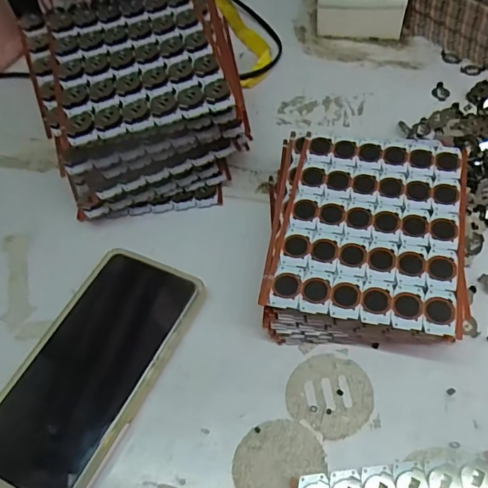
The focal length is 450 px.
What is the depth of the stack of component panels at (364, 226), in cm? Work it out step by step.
Endpoints: (366, 142), (366, 345)
Actual size ≈ 14.3 cm
Size in pixels = 345 − 142 = 203 px
Distance = focal length × actual size / size in pixels = 450 × 14.3 / 203 = 31.7 cm
